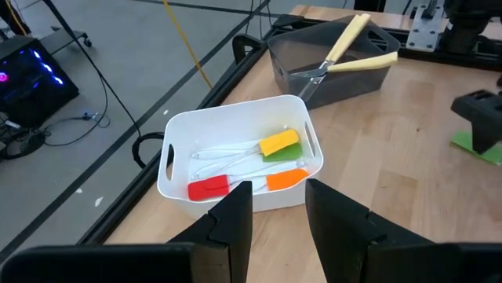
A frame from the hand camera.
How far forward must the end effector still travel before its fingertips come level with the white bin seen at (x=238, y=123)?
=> 0.281 m
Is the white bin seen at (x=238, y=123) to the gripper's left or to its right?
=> Left
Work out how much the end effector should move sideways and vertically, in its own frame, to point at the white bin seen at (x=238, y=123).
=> 0.034 m to the left, 0.048 m down
